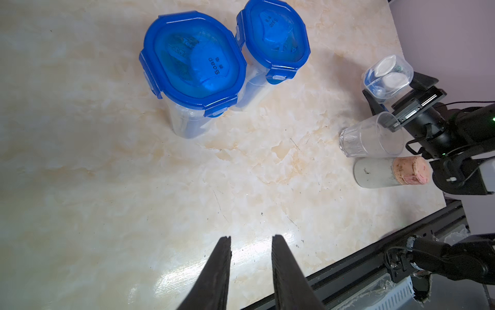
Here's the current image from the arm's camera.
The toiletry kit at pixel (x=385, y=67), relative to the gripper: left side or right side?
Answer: right
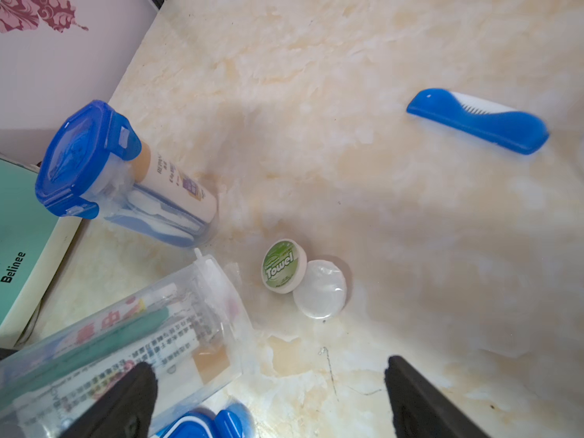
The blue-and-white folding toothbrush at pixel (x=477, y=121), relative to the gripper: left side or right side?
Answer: right
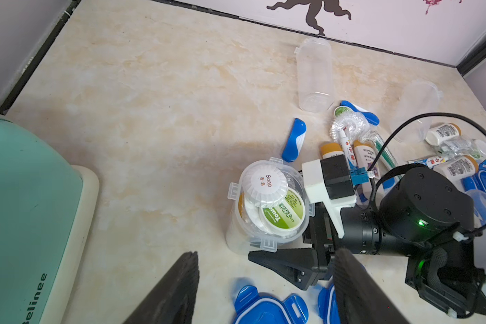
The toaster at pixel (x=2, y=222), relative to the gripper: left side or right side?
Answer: left
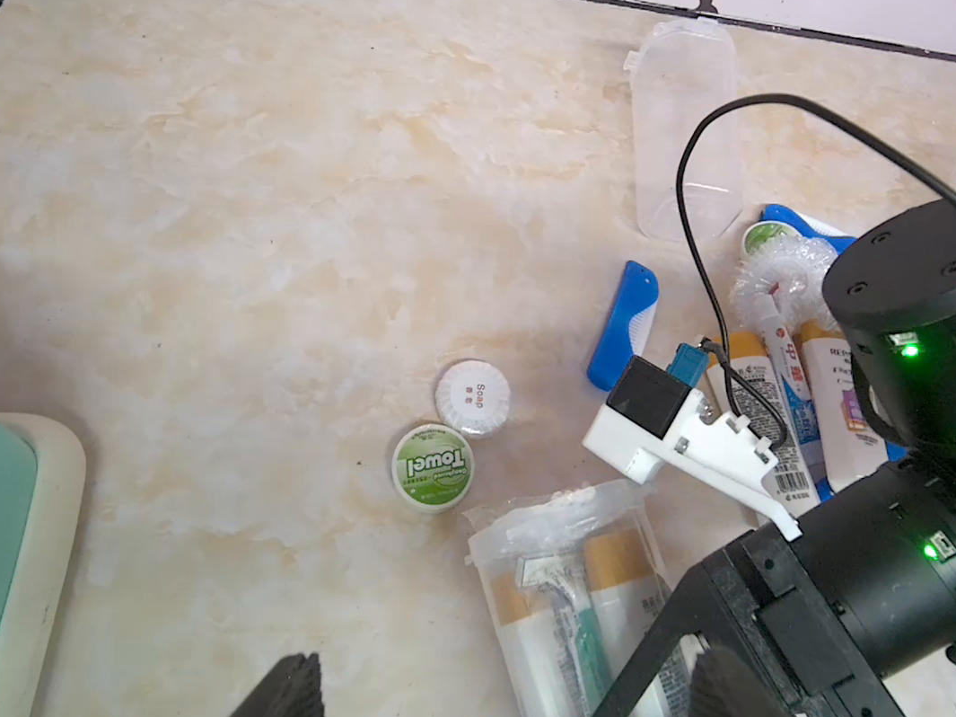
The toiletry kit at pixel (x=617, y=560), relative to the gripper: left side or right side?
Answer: right
